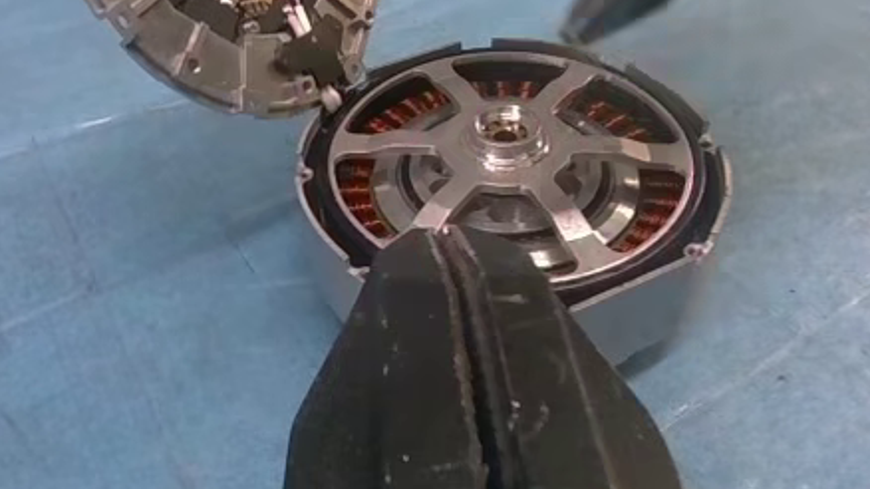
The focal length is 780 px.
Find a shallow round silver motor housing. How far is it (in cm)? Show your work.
Location: (551, 148)
Opposite edges: (301, 157), (719, 224)
Size in pixels = sqrt((719 - 301)^2 + (224 - 157)^2) = 423 px
Physical size ≈ 9.0 cm
Distance = focal length * physical size / size in pixels = 780 * 9.0 / 423 = 16.6 cm
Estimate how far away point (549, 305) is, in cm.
7.7
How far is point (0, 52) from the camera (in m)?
0.293
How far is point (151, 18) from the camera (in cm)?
17.3
